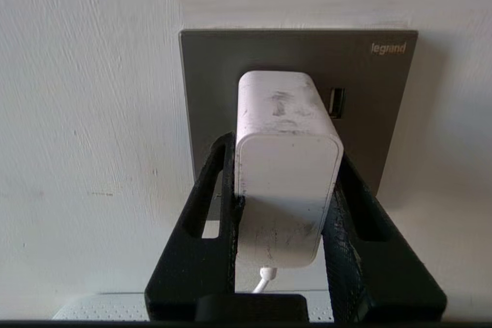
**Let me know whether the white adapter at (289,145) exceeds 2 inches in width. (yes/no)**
no

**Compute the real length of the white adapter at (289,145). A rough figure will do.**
3 inches

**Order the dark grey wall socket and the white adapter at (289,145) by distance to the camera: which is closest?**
the white adapter

